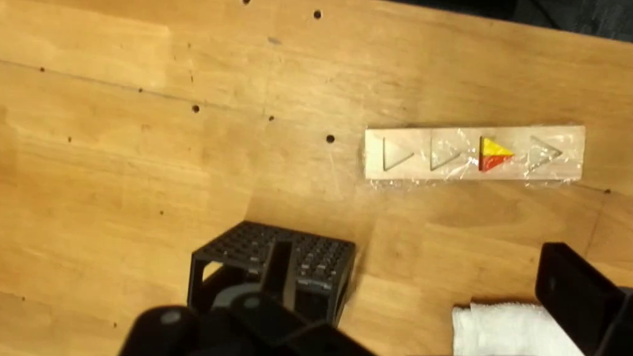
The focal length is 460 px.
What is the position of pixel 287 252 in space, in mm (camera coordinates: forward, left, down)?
(146, 9, 24)

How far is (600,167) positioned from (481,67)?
0.520ft

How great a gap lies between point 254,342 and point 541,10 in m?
1.23

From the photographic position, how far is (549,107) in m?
0.46

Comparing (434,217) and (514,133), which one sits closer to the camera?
(514,133)

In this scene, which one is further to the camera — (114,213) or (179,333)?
(114,213)

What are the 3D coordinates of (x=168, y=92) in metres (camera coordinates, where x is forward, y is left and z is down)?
(0.533, 0.170, -0.098)

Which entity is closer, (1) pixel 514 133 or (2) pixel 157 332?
(2) pixel 157 332

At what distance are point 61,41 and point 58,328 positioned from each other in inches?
14.51

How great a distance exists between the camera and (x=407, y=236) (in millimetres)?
504

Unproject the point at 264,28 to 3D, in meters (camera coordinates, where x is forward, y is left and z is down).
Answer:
(0.500, 0.056, -0.162)

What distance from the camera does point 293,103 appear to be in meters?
0.51

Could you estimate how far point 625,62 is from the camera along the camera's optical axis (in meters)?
0.43

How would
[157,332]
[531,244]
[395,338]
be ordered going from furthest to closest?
[395,338] → [531,244] → [157,332]

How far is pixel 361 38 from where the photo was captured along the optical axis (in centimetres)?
48.2

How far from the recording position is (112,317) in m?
0.59

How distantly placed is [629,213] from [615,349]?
1.480 feet

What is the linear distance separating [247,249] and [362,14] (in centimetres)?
26.6

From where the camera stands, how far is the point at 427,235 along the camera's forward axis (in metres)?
0.50

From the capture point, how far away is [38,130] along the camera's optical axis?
1.883 ft

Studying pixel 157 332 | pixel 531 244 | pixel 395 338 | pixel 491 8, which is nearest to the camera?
pixel 157 332

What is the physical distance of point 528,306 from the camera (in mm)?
474

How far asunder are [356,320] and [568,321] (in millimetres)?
413
